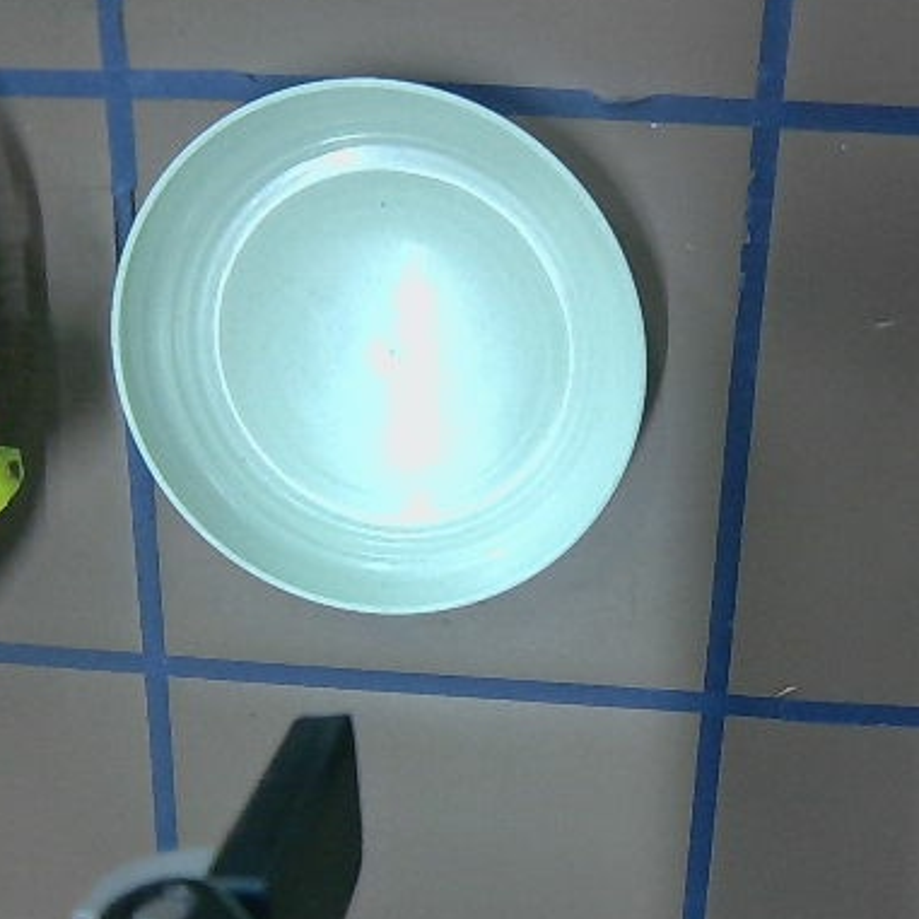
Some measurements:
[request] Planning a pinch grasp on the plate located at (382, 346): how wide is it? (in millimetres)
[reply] roughly 194mm
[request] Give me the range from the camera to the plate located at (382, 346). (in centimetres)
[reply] Its depth is about 42.9cm.
